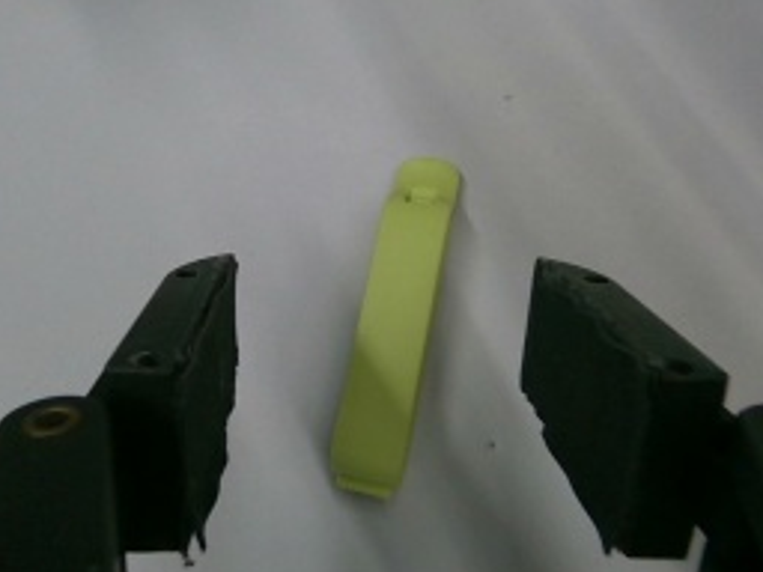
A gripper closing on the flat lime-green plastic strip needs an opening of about 0.015m.
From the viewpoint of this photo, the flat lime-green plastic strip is 0.127m away.
